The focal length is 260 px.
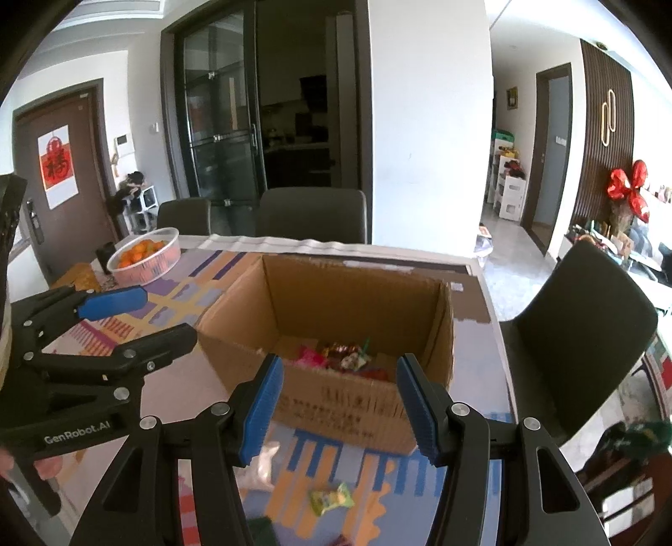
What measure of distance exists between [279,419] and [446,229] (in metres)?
1.31

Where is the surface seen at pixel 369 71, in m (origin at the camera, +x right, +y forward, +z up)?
(0.142, 0.912, 1.049)

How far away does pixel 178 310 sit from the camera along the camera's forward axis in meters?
0.47

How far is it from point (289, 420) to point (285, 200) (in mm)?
695

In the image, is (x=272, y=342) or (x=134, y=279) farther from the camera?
(x=134, y=279)

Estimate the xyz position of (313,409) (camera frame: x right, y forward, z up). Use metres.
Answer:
(-0.025, 0.221, -0.111)

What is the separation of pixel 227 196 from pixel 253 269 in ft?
5.69

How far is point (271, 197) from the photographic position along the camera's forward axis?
80.4 cm

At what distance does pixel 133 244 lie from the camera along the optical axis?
2.113ft

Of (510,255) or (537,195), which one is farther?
(537,195)

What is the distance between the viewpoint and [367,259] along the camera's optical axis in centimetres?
60.5

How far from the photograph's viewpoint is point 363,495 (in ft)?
0.69

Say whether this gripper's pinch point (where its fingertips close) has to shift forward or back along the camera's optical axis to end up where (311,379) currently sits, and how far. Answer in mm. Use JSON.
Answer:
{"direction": "forward", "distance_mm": 57}

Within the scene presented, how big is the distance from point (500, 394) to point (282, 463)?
302 millimetres

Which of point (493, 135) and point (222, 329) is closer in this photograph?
point (222, 329)

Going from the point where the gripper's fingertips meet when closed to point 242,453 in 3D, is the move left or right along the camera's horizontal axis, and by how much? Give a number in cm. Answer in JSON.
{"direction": "left", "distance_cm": 2.9}

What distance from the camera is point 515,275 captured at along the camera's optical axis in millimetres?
1816

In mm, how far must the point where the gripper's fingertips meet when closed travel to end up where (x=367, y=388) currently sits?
55

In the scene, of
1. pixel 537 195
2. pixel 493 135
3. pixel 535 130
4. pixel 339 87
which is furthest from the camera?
pixel 493 135

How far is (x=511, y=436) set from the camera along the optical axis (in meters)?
0.06

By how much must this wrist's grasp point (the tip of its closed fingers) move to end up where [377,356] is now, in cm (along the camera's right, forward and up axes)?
(5.1, 22.3, -5.8)

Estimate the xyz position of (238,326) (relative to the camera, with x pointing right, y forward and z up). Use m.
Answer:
(-0.121, 0.290, -0.044)

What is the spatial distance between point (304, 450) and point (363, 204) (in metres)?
0.66

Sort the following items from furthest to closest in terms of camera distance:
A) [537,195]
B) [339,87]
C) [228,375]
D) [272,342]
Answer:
[537,195] → [339,87] → [272,342] → [228,375]

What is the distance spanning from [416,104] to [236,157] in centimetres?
120.3

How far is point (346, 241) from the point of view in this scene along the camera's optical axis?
2.520 feet

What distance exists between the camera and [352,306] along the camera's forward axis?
32.1 centimetres
